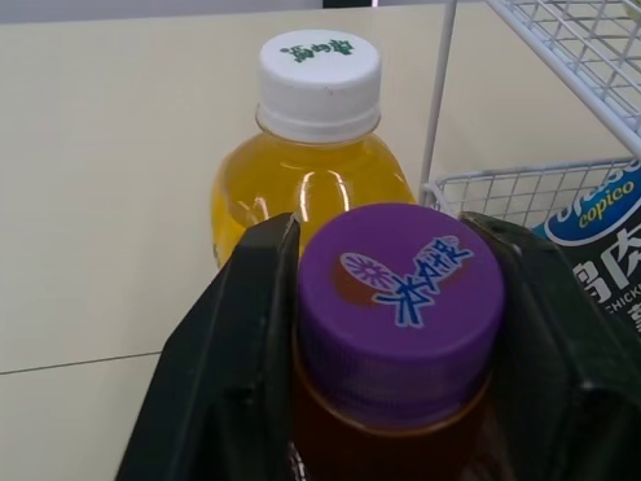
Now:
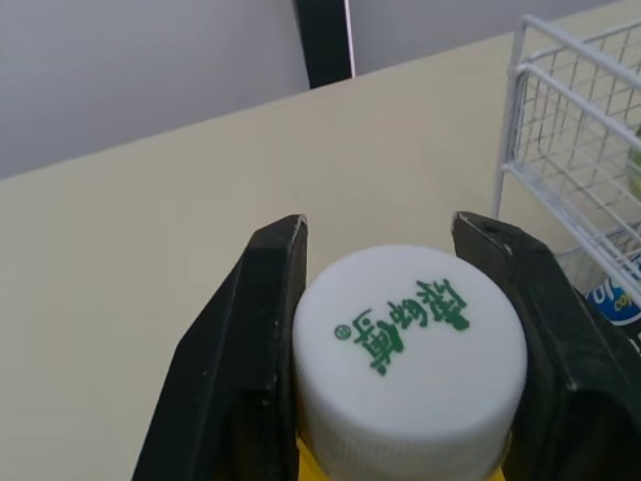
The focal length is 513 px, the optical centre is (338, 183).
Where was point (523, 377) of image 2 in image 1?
on the gripper
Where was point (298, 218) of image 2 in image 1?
on the gripper
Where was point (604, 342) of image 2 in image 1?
on the gripper
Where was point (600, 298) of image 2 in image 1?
[564, 216]
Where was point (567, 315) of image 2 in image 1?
on the gripper
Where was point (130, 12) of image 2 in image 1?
out of view
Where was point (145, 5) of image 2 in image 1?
out of view
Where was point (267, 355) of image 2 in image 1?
on the gripper
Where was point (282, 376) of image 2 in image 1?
on the gripper
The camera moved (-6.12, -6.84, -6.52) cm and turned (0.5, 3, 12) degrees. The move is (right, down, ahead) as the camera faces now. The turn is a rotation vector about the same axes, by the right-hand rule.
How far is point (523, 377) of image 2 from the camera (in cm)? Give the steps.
Same point in image 1: it moves with the camera, so can't triangulate
Estimated depth ≈ 6.4 cm
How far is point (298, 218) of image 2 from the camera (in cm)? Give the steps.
Same point in image 1: it moves with the camera, so can't triangulate
Estimated depth ≈ 9.1 cm
